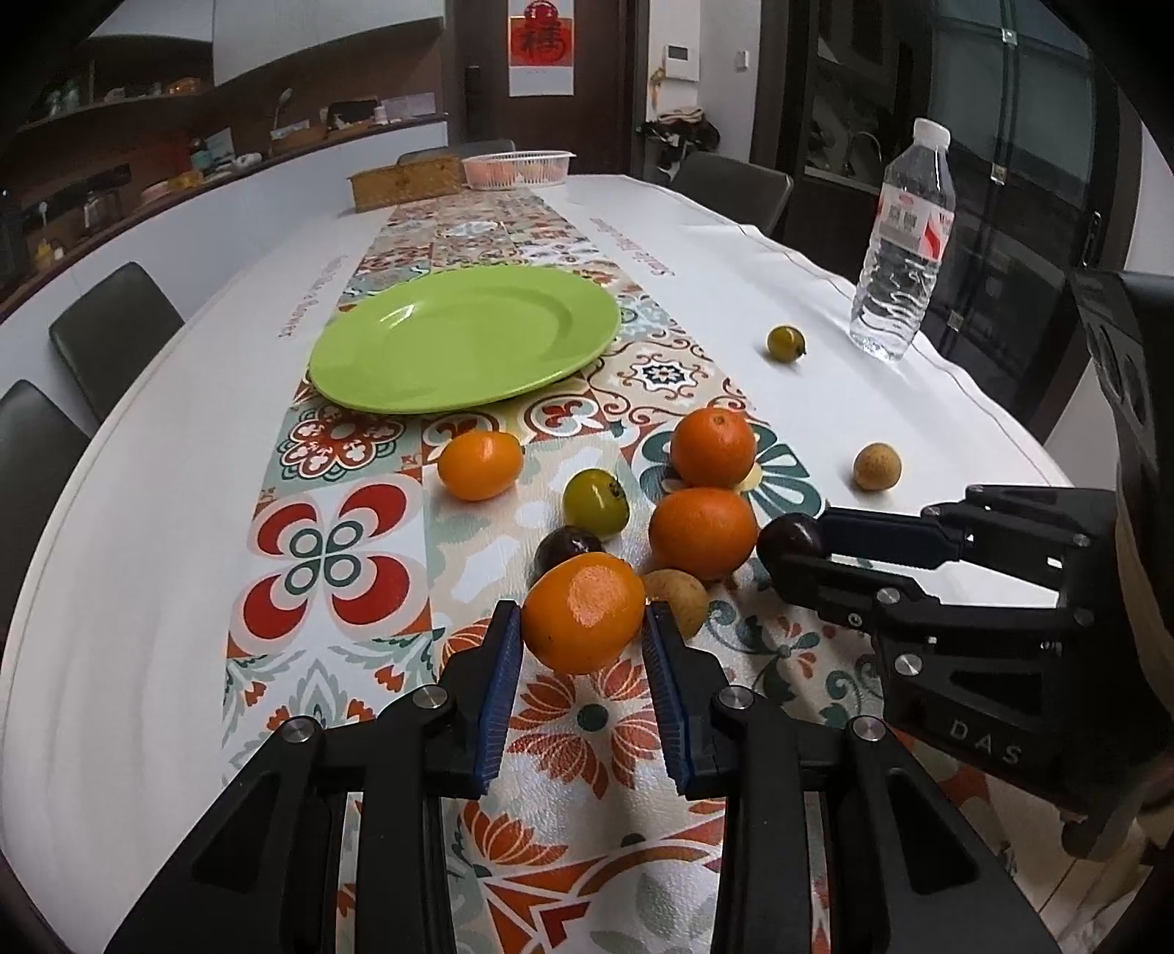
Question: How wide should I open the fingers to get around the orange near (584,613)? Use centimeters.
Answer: 3.4 cm

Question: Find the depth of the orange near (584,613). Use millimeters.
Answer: 107 mm

